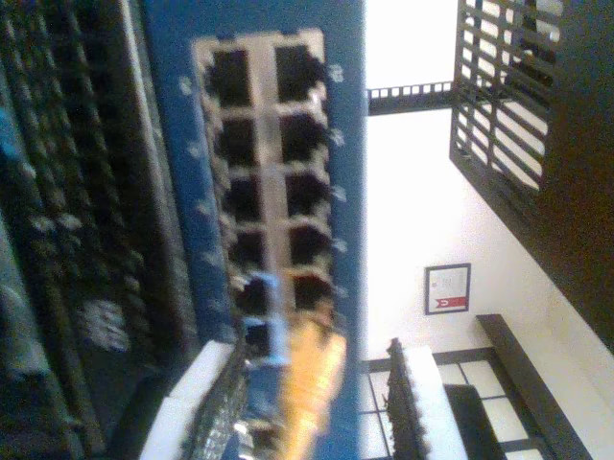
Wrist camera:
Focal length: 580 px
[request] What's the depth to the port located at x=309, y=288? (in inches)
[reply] 6.0 in.
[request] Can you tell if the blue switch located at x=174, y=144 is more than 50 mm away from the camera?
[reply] Yep.
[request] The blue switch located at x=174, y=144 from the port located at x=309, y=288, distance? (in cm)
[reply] 5.2 cm.
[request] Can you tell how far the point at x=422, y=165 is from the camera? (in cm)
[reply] 481.9 cm.
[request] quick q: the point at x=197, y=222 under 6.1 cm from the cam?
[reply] Nope.
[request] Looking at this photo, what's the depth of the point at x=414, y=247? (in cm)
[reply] 539.5 cm.
